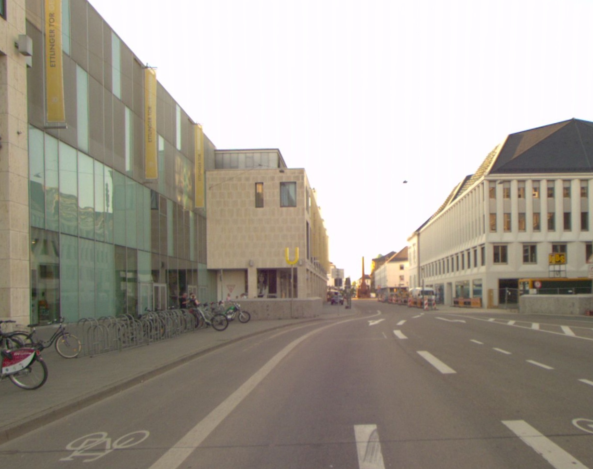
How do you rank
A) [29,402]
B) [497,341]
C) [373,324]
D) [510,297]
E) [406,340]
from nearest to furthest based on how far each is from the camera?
[29,402], [497,341], [406,340], [373,324], [510,297]

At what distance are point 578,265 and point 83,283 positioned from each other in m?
42.2

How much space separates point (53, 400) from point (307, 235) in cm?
3847

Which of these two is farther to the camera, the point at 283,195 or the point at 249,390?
the point at 283,195

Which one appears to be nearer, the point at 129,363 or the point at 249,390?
the point at 249,390

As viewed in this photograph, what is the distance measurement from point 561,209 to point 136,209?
1506 inches

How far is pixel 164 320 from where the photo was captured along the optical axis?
15.1 metres

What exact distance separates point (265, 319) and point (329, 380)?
18587 mm

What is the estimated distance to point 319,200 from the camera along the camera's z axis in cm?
4986

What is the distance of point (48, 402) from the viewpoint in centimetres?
690

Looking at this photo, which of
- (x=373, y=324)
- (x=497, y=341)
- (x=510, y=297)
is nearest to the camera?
(x=497, y=341)

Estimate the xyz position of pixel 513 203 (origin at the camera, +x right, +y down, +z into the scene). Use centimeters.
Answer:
(2167, -306, 4229)

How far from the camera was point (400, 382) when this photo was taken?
7.33 m

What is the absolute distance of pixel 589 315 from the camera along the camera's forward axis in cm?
2142

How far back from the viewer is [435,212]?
2903 inches

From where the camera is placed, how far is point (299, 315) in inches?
1020

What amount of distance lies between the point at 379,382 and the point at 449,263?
5319 centimetres

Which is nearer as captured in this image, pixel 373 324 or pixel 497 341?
pixel 497 341

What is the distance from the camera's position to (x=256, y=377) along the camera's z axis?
8.59 metres

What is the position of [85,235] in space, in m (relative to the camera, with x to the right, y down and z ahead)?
(-10.99, 0.21, 24.72)

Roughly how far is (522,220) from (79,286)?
4356cm

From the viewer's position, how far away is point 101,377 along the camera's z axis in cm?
896

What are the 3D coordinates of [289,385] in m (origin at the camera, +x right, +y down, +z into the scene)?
(-0.10, 2.72, 7.65)
